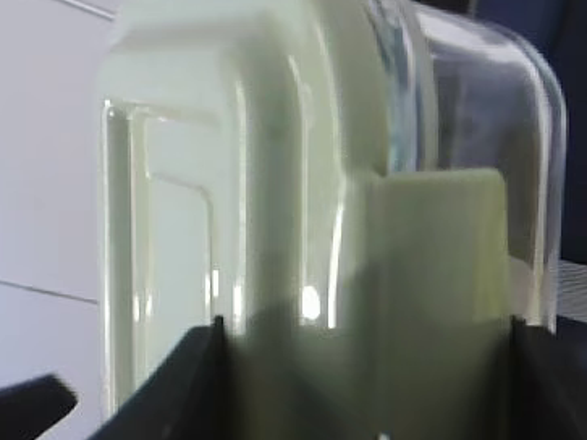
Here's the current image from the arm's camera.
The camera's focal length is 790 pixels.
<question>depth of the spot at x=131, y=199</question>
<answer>15.2 centimetres.</answer>
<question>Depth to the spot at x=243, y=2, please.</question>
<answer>11.6 centimetres.</answer>
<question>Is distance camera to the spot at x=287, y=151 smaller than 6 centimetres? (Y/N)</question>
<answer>N.</answer>
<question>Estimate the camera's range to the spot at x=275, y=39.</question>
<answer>10.9 centimetres.</answer>
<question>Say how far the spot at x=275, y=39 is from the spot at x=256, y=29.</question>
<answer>0.4 centimetres.</answer>
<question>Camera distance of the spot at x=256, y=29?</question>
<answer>11.1 centimetres.</answer>
